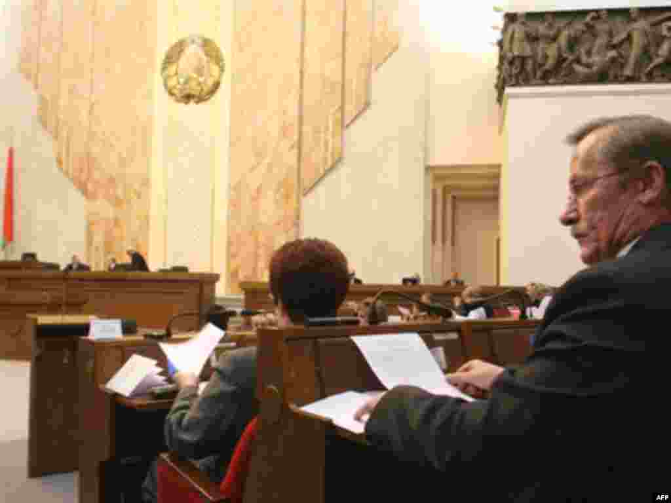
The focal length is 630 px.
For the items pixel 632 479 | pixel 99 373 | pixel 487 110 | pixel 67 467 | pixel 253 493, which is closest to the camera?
pixel 632 479

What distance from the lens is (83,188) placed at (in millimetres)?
12430

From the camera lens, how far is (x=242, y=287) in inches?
358

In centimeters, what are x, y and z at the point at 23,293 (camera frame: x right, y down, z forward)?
(-420, 56, 848)

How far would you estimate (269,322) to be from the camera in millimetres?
3102

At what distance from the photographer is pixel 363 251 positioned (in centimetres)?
1091

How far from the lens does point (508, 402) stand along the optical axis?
1024 mm

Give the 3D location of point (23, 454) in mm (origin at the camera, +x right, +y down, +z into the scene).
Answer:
(-2216, 1439, 4465)

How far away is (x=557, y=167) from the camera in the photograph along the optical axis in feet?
28.0

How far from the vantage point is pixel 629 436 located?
99 centimetres

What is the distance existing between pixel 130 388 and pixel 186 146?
9.89 meters

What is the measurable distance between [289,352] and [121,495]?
189 cm

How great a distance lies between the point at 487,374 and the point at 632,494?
20.2 inches

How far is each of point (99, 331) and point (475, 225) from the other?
351 inches

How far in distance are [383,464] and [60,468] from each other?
3.24m

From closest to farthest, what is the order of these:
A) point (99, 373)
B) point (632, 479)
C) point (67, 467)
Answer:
1. point (632, 479)
2. point (99, 373)
3. point (67, 467)

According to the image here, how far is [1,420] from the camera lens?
534 centimetres

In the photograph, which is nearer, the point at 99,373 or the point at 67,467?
the point at 99,373

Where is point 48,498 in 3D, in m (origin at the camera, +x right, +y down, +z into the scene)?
(-1.65, 1.42, 3.62)

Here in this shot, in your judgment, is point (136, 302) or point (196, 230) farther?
point (196, 230)

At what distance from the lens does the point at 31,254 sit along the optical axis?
10.3 m

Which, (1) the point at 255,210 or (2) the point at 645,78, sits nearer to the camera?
(2) the point at 645,78

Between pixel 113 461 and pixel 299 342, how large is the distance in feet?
5.75
